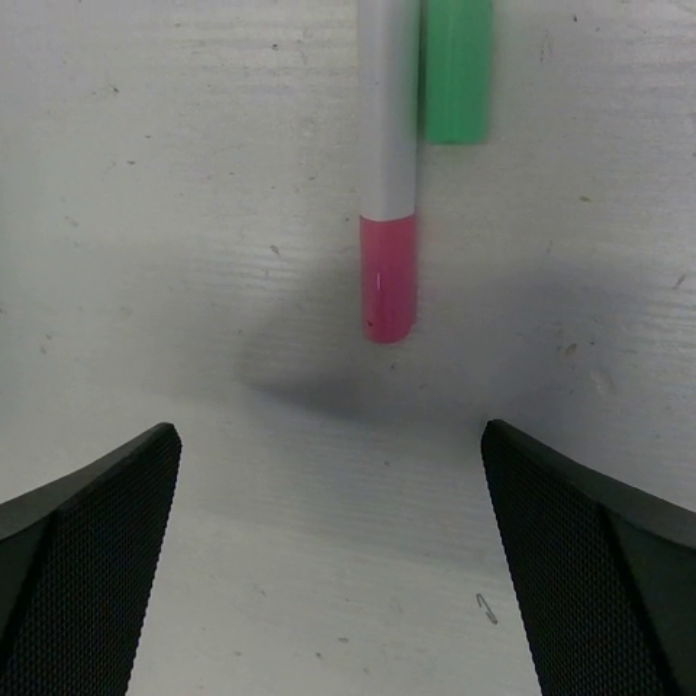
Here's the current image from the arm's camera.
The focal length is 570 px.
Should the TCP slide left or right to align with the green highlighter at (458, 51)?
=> right
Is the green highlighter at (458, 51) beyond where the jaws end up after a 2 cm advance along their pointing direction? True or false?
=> true
